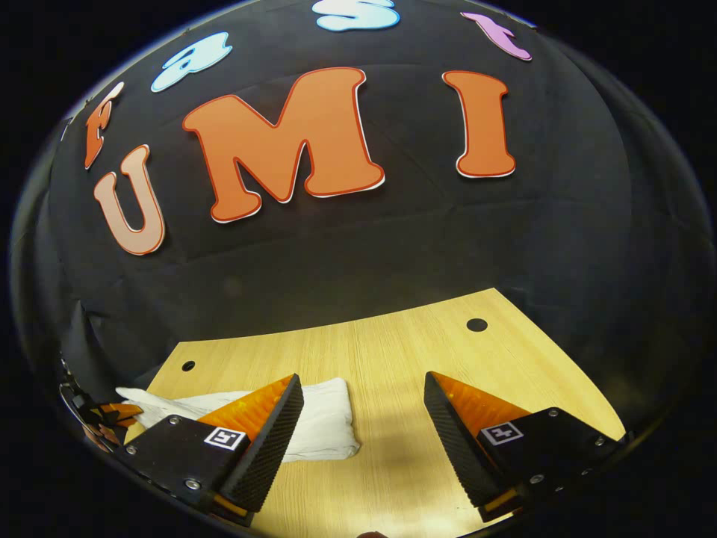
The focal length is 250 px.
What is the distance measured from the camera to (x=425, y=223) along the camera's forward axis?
50.6 centimetres

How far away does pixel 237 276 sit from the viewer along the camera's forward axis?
0.538 m

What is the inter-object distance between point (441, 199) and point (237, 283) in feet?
1.744

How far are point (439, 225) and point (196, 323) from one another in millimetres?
772

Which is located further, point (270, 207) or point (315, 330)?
point (315, 330)

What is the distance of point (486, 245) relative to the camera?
1.823 ft

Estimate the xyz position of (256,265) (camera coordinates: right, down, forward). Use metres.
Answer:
(-0.239, -0.010, 0.527)

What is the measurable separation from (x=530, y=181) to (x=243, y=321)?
2.934 ft

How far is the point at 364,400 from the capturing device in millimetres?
429

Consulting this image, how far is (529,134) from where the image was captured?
37.3 cm

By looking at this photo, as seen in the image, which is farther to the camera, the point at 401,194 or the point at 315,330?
the point at 315,330

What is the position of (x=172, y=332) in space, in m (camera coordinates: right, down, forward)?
(-0.652, 0.245, 0.624)

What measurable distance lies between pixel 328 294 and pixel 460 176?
0.444 meters

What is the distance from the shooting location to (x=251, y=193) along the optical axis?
1.393 ft

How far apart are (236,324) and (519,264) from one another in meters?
0.872

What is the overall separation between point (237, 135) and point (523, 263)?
0.814 meters

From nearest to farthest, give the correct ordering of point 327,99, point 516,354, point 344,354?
1. point 327,99
2. point 516,354
3. point 344,354

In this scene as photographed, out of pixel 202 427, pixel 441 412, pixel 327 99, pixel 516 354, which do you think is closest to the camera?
pixel 202 427

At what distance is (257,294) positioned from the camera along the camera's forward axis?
22.71 inches

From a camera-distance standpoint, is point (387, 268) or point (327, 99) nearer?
point (327, 99)

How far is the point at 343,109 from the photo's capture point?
1.133 feet

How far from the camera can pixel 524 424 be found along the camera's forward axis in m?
0.059

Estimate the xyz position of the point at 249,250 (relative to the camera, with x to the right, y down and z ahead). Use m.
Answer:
(-0.246, -0.048, 0.502)
